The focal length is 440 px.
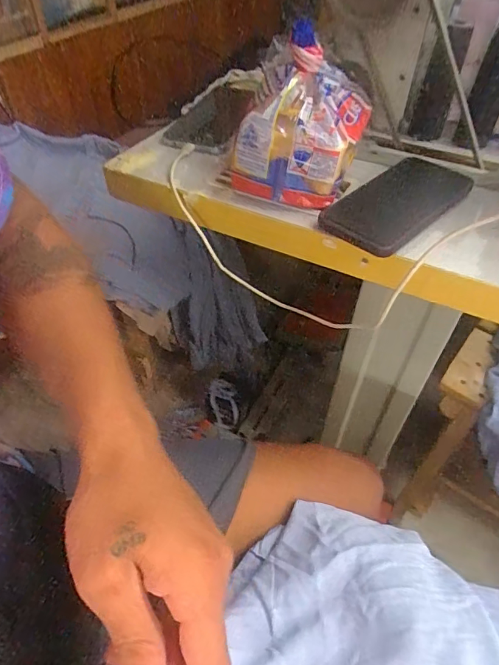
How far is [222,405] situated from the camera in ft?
3.271

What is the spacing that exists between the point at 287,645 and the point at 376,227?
14.22 inches

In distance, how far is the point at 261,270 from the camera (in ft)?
1.625

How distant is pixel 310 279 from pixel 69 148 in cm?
61.8

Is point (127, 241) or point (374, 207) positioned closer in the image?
point (374, 207)

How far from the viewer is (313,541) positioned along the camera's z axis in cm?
40.4

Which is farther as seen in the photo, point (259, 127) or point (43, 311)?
point (259, 127)

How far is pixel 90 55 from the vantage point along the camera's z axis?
3.328 feet

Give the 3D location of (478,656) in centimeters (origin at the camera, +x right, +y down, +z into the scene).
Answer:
(17.3, 24.6, 32.0)

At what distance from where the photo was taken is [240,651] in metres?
0.339

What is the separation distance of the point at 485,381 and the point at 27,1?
3.571 ft

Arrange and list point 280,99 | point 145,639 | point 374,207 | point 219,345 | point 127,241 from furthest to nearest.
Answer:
point 219,345 → point 127,241 → point 374,207 → point 280,99 → point 145,639

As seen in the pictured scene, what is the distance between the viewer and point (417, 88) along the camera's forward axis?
19.94 inches

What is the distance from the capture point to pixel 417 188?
0.447 meters

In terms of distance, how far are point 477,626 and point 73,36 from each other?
119.5cm

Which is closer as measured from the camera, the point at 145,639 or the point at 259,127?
the point at 145,639

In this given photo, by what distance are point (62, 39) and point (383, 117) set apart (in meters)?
0.782

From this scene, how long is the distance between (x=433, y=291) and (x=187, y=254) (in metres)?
0.574

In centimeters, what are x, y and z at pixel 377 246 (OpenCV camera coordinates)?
(11.1, -7.4, 38.6)

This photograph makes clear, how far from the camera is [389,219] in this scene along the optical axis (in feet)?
1.372

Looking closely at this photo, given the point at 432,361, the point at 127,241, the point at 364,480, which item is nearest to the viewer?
the point at 364,480

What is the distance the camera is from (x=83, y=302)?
325mm

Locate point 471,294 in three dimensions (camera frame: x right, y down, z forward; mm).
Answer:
(188, -32, 374)
